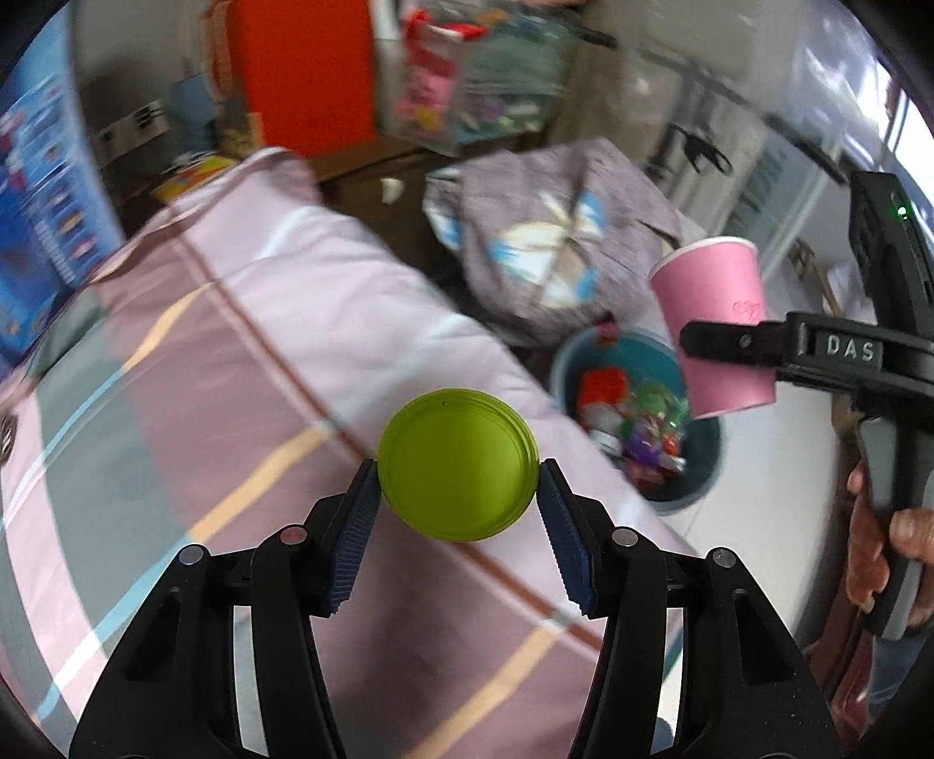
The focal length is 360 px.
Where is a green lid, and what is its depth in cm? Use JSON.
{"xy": [459, 457], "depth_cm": 12.4}
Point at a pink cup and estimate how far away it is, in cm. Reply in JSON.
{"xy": [708, 280], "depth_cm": 14.1}
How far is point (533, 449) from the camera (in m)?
0.123
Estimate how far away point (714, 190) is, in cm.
96.3
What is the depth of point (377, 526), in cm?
20.5
